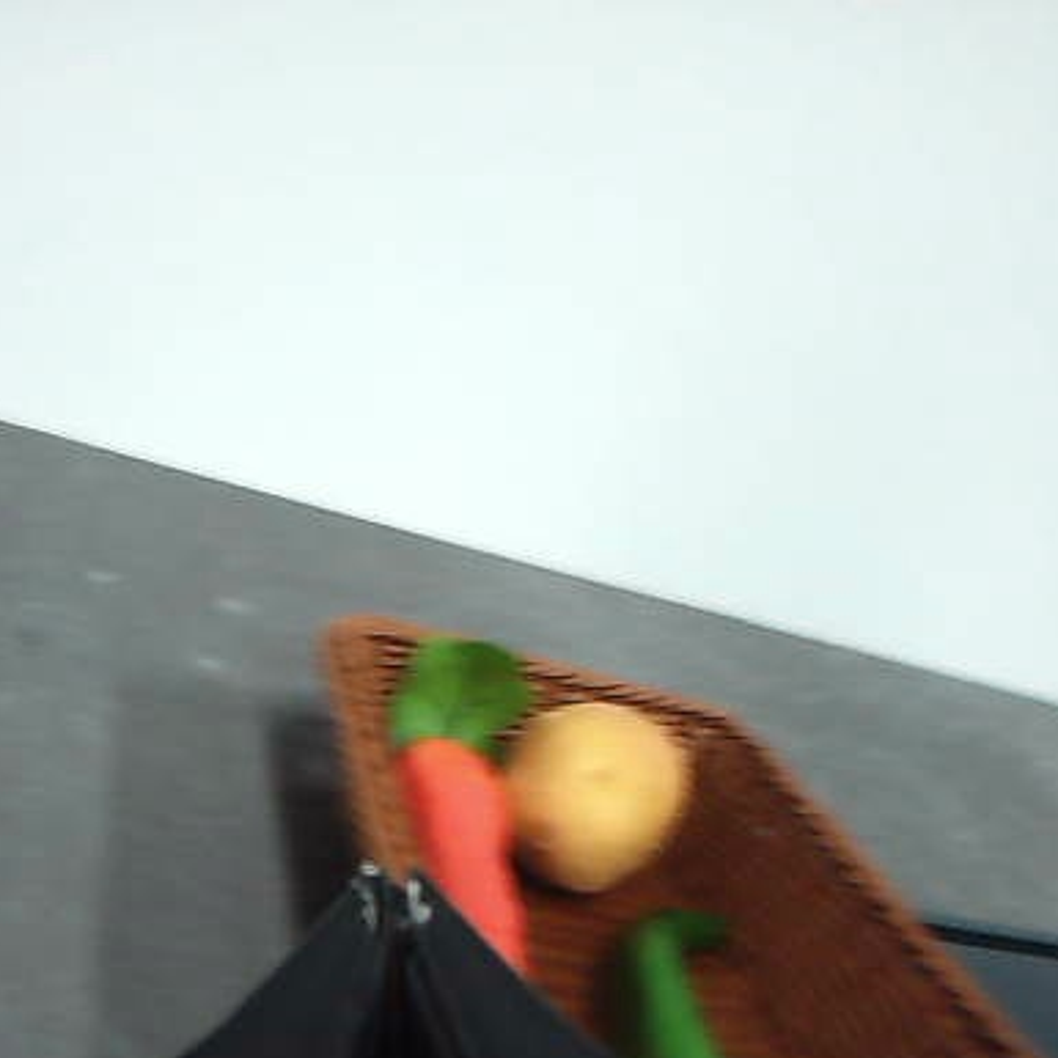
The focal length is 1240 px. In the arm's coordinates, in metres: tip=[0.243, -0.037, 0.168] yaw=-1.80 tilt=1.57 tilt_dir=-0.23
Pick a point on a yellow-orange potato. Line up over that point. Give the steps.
Yellow-orange potato: pixel (594, 792)
Going straight down, the gripper lands: below the image
Offset right in the image ≈ 0.102 m
Offset up in the image ≈ 0.271 m
Image right, in the arm's axes = (cos(yaw), sin(yaw)) = (cos(-1.80), sin(-1.80)) = (-0.227, -0.974)
Image up, in the arm's axes = (-sin(yaw), cos(yaw)) = (0.974, -0.227)
Move = offset right × image right + offset up × image up = 0.102 × (-0.227, -0.974) + 0.271 × (0.974, -0.227) = (0.241, -0.161) m
New position = tip + move = (0.243, -0.037) + (0.241, -0.161) = (0.484, -0.198) m
Distance to move = √(0.241² + (-0.161)²) = 0.290 m
Lined up already (within 0.02 m)? 0.290 ≥ 0.02, so no
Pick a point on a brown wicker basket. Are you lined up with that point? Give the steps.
Brown wicker basket: pixel (869, 968)
Going straight down, the gripper lands: below the image
Offset right in the image ≈ 0.197 m
Offset up in the image ≈ 0.237 m
Image right, in the arm's axes = (cos(yaw), sin(yaw)) = (cos(-1.80), sin(-1.80)) = (-0.227, -0.974)
Image up, in the arm's axes = (-sin(yaw), cos(yaw)) = (0.974, -0.227)
Move = offset right × image right + offset up × image up = 0.197 × (-0.227, -0.974) + 0.237 × (0.974, -0.227) = (0.186, -0.246) m
New position = tip + move = (0.243, -0.037) + (0.186, -0.246) = (0.429, -0.283) m
Distance to move = √(0.186² + (-0.246)²) = 0.308 m
Lined up (within 0.02 m)? 0.308 ≥ 0.02, so no
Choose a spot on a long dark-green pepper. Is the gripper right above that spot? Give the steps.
Long dark-green pepper: pixel (682, 1031)
Going straight down, the gripper lands: below the image
Offset right in the image ≈ 0.124 m
Offset up in the image ≈ 0.182 m
Image right, in the arm's axes = (cos(yaw), sin(yaw)) = (cos(-1.80), sin(-1.80)) = (-0.227, -0.974)
Image up, in the arm's axes = (-sin(yaw), cos(yaw)) = (0.974, -0.227)
Move = offset right × image right + offset up × image up = 0.124 × (-0.227, -0.974) + 0.182 × (0.974, -0.227) = (0.149, -0.162) m
New position = tip + move = (0.243, -0.037) + (0.149, -0.162) = (0.392, -0.199) m
Distance to move = √(0.149² + (-0.162)²) = 0.220 m
Lined up (within 0.02 m)? 0.220 ≥ 0.02, so no
